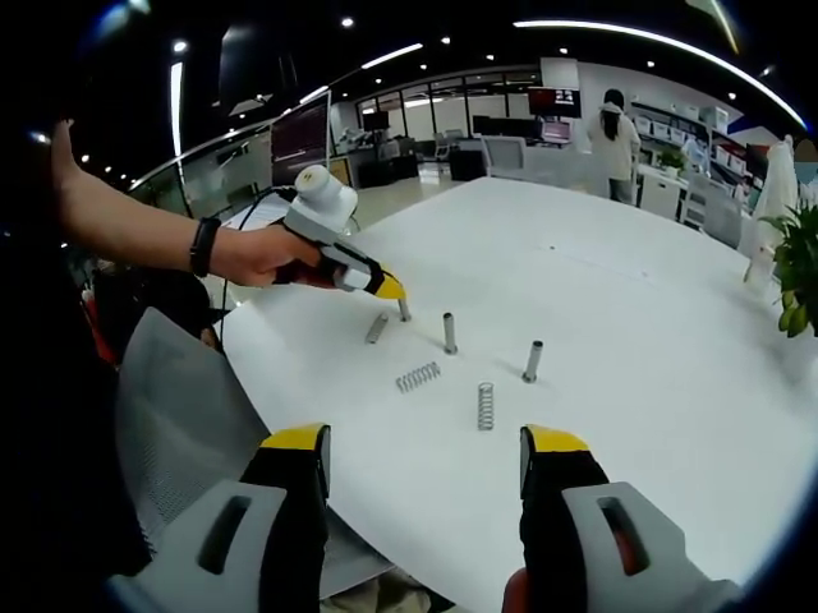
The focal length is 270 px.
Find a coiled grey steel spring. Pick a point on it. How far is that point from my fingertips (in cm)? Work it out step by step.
Where the fingertips would meet: pixel (426, 435), depth ≈ 12.5 cm
Coiled grey steel spring: pixel (422, 376), depth ≈ 31.6 cm
Forward = object depth - fingertip depth = 31.6 - 12.5 = 19.1 cm
Right of the fingertips ≈ 0.0 cm
Down from the fingertips ≈ 1.4 cm
Straight-line distance = √(forward² + right² + down²) = √(19.1² + 0.0² + 1.4²) = 19.2 cm
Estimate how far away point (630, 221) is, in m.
0.628
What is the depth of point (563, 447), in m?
0.082
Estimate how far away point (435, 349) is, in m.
0.347
